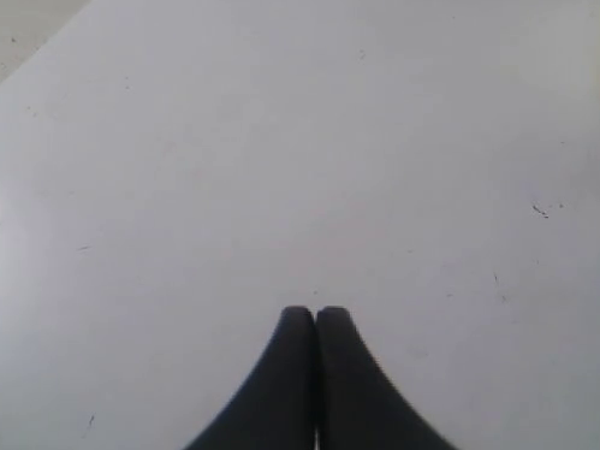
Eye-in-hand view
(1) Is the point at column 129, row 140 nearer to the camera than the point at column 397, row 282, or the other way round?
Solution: point at column 397, row 282
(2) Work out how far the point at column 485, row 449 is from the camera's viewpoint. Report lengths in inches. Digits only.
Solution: 13.6
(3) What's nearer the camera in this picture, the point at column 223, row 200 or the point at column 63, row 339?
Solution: point at column 63, row 339
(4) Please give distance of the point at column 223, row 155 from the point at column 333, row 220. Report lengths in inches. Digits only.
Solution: 5.3
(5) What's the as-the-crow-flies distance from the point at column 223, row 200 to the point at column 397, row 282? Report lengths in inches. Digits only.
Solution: 6.6
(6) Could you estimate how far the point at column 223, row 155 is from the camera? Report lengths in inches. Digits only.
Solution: 21.3
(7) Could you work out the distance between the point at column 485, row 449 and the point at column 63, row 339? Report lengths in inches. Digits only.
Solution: 11.6
